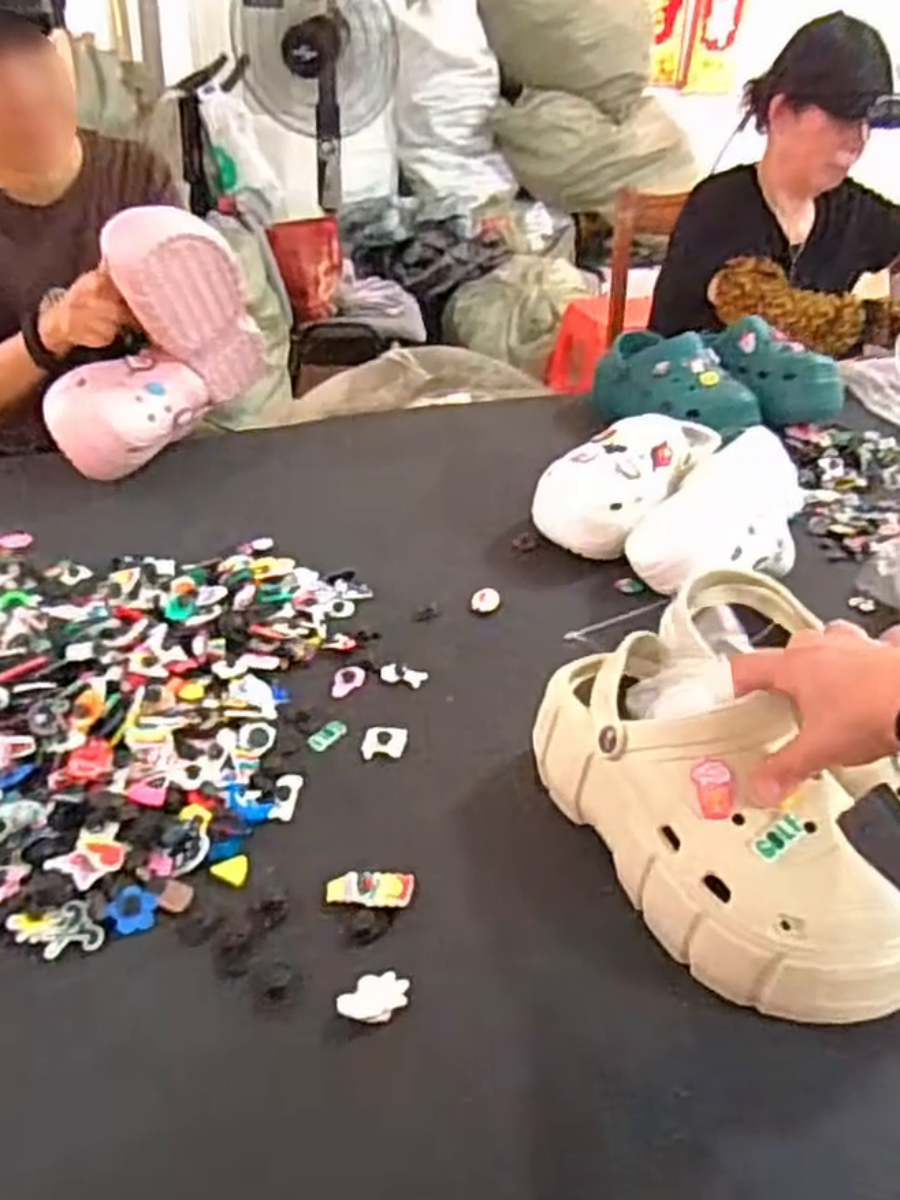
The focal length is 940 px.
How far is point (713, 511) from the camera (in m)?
0.833
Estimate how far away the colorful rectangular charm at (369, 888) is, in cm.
55.1
